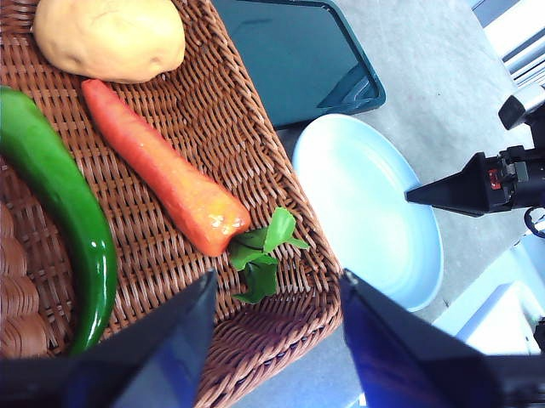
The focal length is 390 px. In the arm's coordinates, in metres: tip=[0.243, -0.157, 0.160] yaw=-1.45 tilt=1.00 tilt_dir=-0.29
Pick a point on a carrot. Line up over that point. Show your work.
Carrot: at (163, 174)
Going straight down, the gripper lands at: (152, 361)
Error right in the picture ≈ -0.021 m, ignoring height (the point only appears right of the landing spot because of the viewpoint)
Error up in the picture ≈ 0.104 m
Picture right, in the arm's axes = (cos(yaw), sin(yaw)) = (cos(-1.45), sin(-1.45)) = (0.121, -0.993)
Picture up, in the arm's axes = (-sin(yaw), cos(yaw)) = (0.993, 0.121)
Move = error right * picture right + error up * picture up = -0.021 * (0.121, -0.993) + 0.104 * (0.993, 0.121) = (0.101, 0.033) m
Target = tip + move = (0.243, -0.157) + (0.101, 0.033) = (0.344, -0.124) m
Length of the move = sqrt(0.101^2 + 0.033^2) = 0.106 m
Lined up before the move (within 0.02 m)? 0.106 >= 0.02, so no
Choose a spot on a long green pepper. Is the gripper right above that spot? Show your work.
Long green pepper: at (60, 205)
Going straight down, the gripper lands at: (152, 361)
Error right in the picture ≈ -0.070 m
Error up in the picture ≈ 0.069 m
Picture right, in the arm's axes = (cos(yaw), sin(yaw)) = (cos(-1.45), sin(-1.45)) = (0.121, -0.993)
Picture up, in the arm's axes = (-sin(yaw), cos(yaw)) = (0.993, 0.121)
Move = error right * picture right + error up * picture up = -0.070 * (0.121, -0.993) + 0.069 * (0.993, 0.121) = (0.060, 0.078) m
Target = tip + move = (0.243, -0.157) + (0.060, 0.078) = (0.303, -0.079) m
Length of the move = sqrt(0.060^2 + 0.078^2) = 0.098 m
Lined up (within 0.02 m)? 0.098 >= 0.02, so no
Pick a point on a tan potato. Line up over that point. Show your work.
Tan potato: at (111, 38)
Going straight down, the gripper lands at: (152, 361)
Error right in the picture ≈ -0.070 m
Error up in the picture ≈ 0.172 m
Picture right, in the arm's axes = (cos(yaw), sin(yaw)) = (cos(-1.45), sin(-1.45)) = (0.121, -0.993)
Picture up, in the arm's axes = (-sin(yaw), cos(yaw)) = (0.993, 0.121)
Move = error right * picture right + error up * picture up = -0.070 * (0.121, -0.993) + 0.172 * (0.993, 0.121) = (0.162, 0.090) m
Target = tip + move = (0.243, -0.157) + (0.162, 0.090) = (0.405, -0.067) m
Length of the move = sqrt(0.162^2 + 0.090^2) = 0.185 m
Lined up before the move (within 0.02 m)? 0.185 >= 0.02, so no
